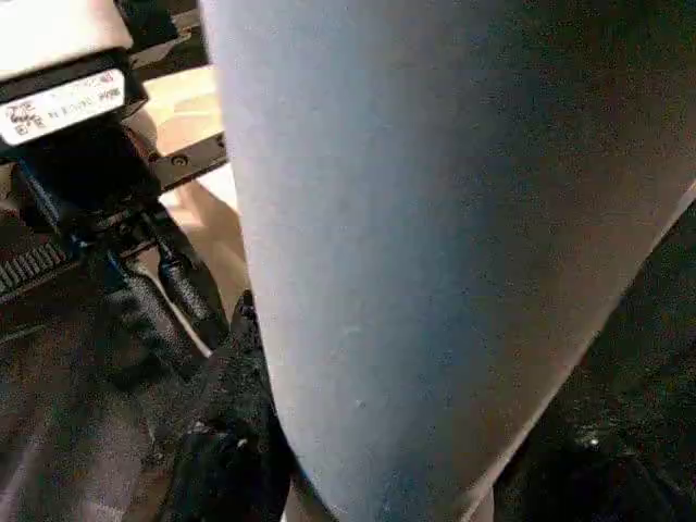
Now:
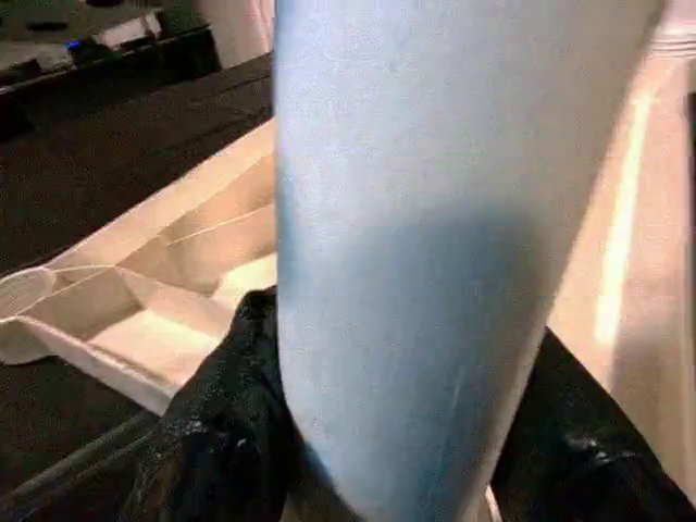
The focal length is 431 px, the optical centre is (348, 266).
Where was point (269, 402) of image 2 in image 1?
on the gripper
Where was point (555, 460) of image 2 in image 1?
on the gripper
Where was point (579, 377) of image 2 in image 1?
on the gripper
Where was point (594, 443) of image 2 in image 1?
on the gripper
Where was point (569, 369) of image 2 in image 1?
on the gripper
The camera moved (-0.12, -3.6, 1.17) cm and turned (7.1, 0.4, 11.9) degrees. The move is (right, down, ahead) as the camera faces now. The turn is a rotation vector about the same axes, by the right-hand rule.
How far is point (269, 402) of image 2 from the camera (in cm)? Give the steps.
In image 1: it moves with the camera, so can't triangulate
Depth ≈ 6.9 cm
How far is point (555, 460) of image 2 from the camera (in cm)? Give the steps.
In image 1: it moves with the camera, so can't triangulate
Depth ≈ 6.5 cm
